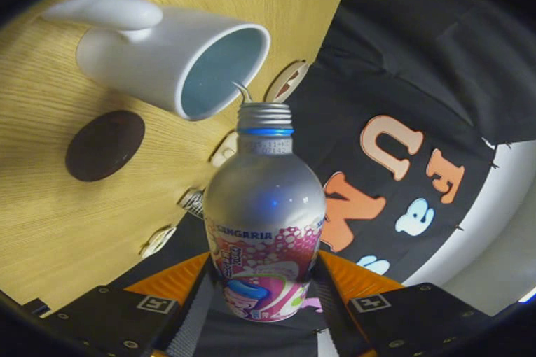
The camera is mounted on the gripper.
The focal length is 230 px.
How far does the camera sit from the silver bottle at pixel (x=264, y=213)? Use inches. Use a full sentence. The silver bottle at pixel (x=264, y=213) appears at a camera distance of 3.9 in.
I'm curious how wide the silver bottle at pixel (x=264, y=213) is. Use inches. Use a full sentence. The silver bottle at pixel (x=264, y=213) is roughly 2.4 in across.
